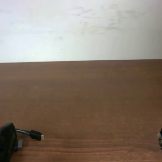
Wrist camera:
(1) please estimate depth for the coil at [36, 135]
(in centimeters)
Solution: From where the picture was taken, the coil at [36, 135] is about 28.7 cm away.
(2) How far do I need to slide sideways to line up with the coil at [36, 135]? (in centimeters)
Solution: Seen from the wrist camera, the coil at [36, 135] is offset from the fingertips by 10.3 cm left.
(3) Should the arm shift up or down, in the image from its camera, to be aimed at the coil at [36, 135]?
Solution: Judging by the wrist camera, the tool tip reaches alignment with the coil at [36, 135] by moving down.
